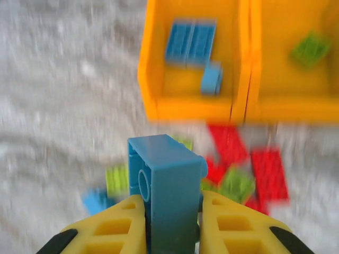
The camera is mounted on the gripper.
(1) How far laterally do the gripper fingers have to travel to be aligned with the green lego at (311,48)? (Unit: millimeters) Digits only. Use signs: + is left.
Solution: -177
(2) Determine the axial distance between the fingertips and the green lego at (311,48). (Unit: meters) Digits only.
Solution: 0.204
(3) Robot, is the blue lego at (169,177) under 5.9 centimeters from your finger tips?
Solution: yes
